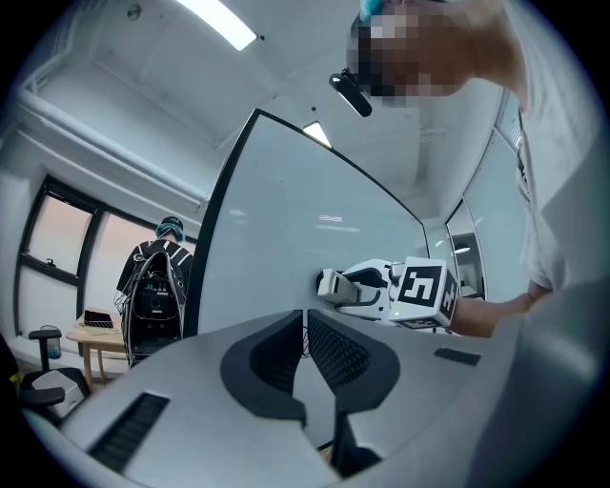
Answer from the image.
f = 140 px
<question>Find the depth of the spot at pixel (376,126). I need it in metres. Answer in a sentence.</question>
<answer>In camera coordinates, the spot at pixel (376,126) has a depth of 1.549 metres.</answer>
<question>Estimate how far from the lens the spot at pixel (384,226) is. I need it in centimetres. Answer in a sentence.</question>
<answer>Measured from the camera, the spot at pixel (384,226) is 49.7 centimetres away.</answer>
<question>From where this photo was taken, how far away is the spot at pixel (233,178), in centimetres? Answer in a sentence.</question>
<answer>In camera coordinates, the spot at pixel (233,178) has a depth of 23.2 centimetres.</answer>
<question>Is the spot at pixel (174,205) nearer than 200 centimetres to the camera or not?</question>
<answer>yep</answer>
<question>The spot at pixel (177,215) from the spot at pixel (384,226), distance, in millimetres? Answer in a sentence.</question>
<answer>In the real scene, the spot at pixel (177,215) and the spot at pixel (384,226) are separated by 1774 millimetres, point to point.</answer>
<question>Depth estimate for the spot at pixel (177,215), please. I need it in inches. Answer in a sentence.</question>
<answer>Looking through the camera, the spot at pixel (177,215) is about 46.8 inches away.</answer>
